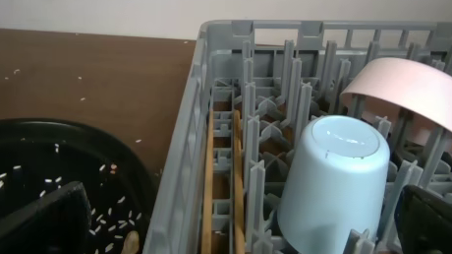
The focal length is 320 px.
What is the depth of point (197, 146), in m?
0.278
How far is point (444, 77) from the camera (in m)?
0.268
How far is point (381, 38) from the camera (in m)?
0.487
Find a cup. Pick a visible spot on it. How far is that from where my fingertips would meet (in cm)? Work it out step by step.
Where the fingertips would meet: pixel (237, 199), depth ≈ 9.5 cm
Cup: pixel (334, 177), depth ≈ 19.7 cm
Ahead = object depth - fingertip depth = 19.7 - 9.5 = 10.2 cm
Right of the fingertips ≈ 6.0 cm
Down from the fingertips ≈ 2.4 cm
Straight-line distance = √(ahead² + right² + down²) = √(10.2² + 6.0² + 2.4²) = 12.1 cm
